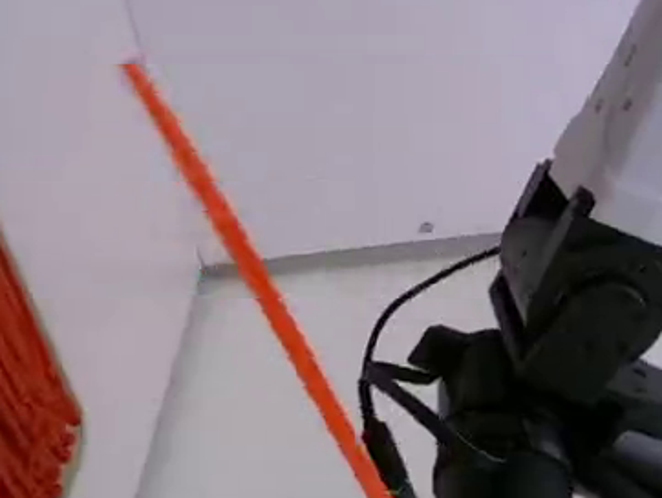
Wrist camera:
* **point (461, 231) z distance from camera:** 0.94 m
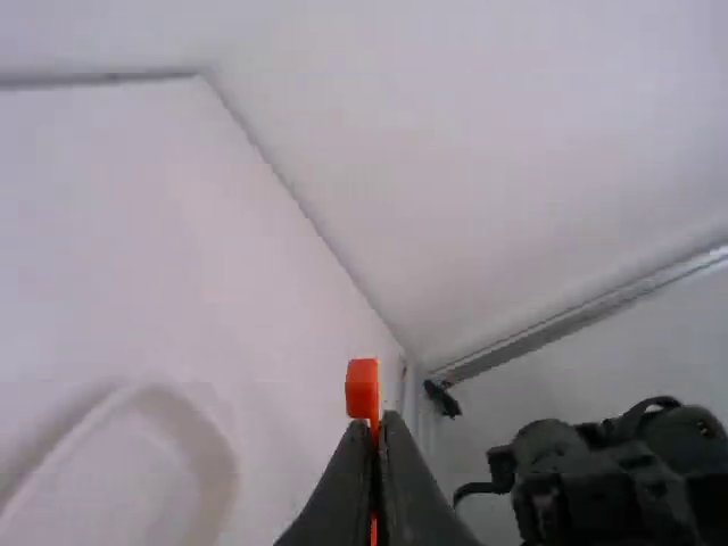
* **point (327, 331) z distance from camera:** 0.75 m
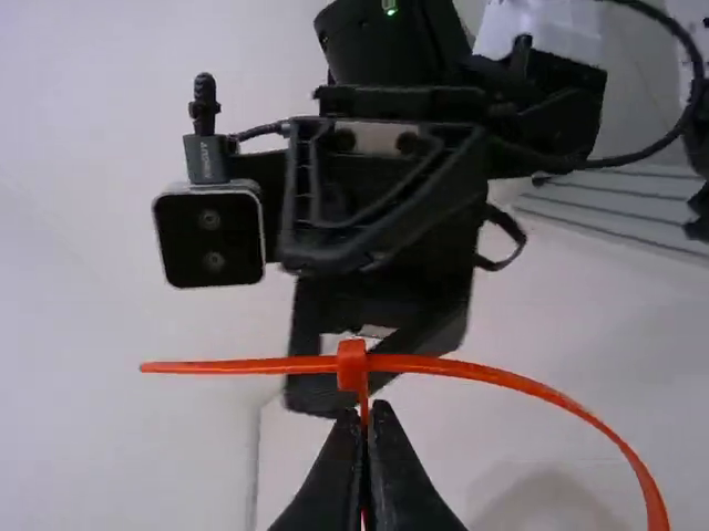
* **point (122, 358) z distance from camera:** 0.71 m
